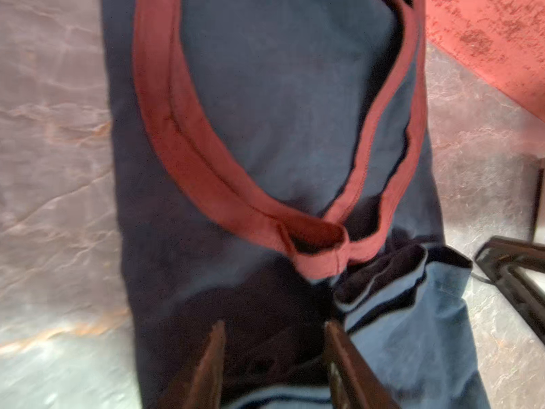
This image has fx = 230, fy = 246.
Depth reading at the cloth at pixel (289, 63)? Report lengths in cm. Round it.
16cm

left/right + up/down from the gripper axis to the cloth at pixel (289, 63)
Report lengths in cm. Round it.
1cm to the right / 10cm up

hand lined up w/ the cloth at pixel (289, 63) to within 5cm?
no

